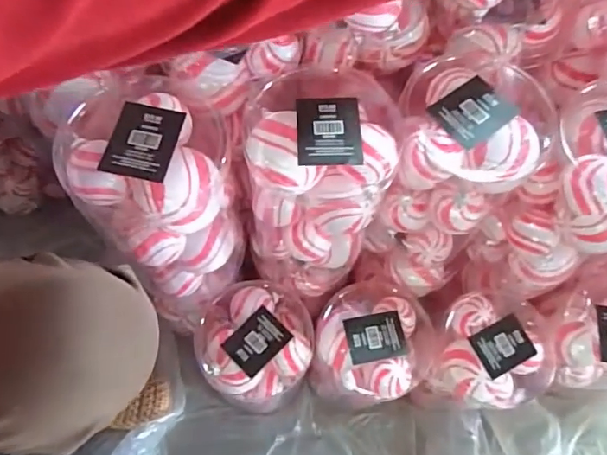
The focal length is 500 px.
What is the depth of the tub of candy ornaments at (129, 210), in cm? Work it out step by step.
Endpoints: (91, 97), (237, 279)
Physical size ≈ 22.3 cm
Apparent size = √((237 - 91)² + (279 - 97)²) = 233 px
Distance = focal length × physical size / apparent size = 500 × 22.3 / 233 = 47.9 cm
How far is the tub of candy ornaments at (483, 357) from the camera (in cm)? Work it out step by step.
Endpoints: (429, 368), (556, 368)
Physical size ≈ 14.4 cm
Apparent size = 556 - 429 = 127 px
Distance = focal length × physical size / apparent size = 500 × 14.4 / 127 = 56.7 cm
